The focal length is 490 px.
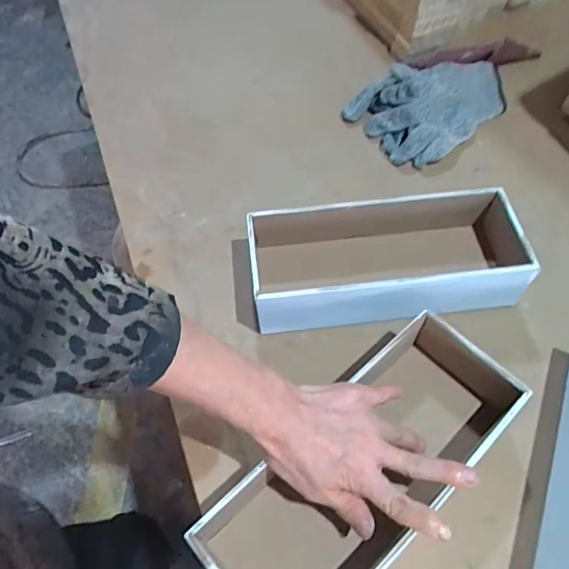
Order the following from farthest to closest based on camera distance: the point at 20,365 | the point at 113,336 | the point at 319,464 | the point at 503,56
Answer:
1. the point at 503,56
2. the point at 319,464
3. the point at 113,336
4. the point at 20,365

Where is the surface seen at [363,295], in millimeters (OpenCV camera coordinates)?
(71, 10, 437)

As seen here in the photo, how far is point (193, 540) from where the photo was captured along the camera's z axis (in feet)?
1.063

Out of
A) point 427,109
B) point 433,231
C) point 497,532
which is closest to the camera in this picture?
point 497,532

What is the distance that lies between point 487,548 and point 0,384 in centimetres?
36.0

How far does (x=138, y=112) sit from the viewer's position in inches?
26.63

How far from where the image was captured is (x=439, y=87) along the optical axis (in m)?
0.604

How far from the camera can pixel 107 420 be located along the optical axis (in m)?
1.170

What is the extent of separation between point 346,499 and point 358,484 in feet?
0.061

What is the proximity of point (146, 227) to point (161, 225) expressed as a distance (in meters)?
0.017

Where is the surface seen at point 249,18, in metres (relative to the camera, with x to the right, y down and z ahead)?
(-0.059, -0.451, 0.823)

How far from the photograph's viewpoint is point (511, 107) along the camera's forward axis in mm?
649

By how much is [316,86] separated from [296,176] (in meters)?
0.280

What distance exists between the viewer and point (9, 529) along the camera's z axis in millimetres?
484

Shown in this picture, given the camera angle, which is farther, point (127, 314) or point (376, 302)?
point (376, 302)

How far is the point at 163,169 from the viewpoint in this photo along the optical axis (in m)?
0.653

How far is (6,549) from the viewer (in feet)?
1.525

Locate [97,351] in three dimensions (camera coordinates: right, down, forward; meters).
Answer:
(-0.094, 0.034, 0.245)

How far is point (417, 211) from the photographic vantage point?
506 mm

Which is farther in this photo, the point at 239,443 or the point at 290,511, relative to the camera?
the point at 290,511

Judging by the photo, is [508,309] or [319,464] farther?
[508,309]

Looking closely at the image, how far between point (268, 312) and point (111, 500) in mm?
851

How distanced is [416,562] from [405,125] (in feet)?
1.566
